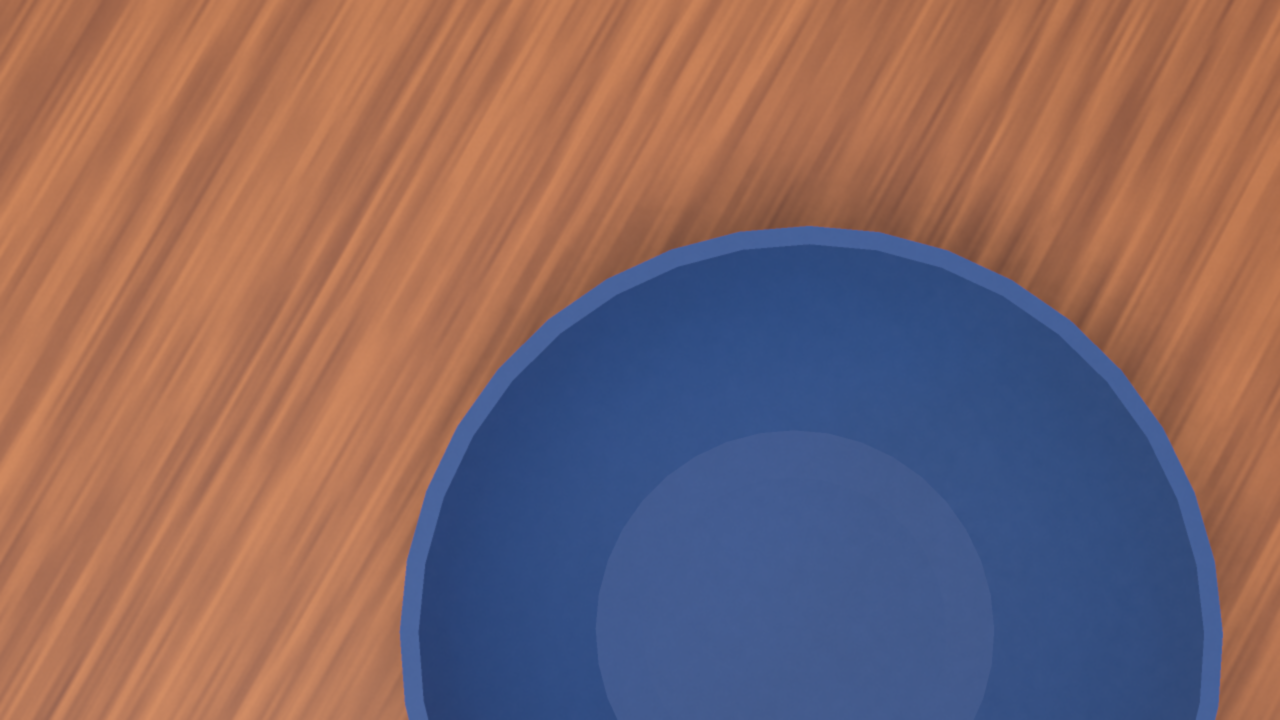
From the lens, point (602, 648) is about fifteen inches away.
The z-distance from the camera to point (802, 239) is fourteen inches.
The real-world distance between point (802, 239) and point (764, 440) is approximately two inches.
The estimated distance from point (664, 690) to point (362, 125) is five inches.
